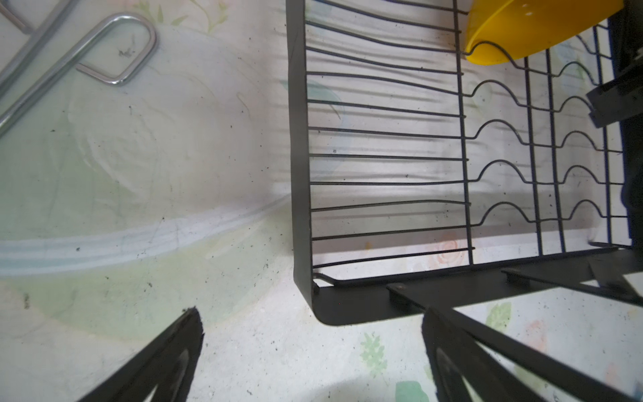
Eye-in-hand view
[request] If the image is split into two equal columns numbered 0 and 1 from the right, which holds the plain yellow bowl near (546, 21), column 1 or column 0?
[reply] column 0
[request] Someone sharing the camera's viewpoint is told to glance toward the plain yellow bowl near (546, 21). With 12 o'clock straight ahead, should they glance nearer 9 o'clock or 3 o'clock?
[reply] 3 o'clock
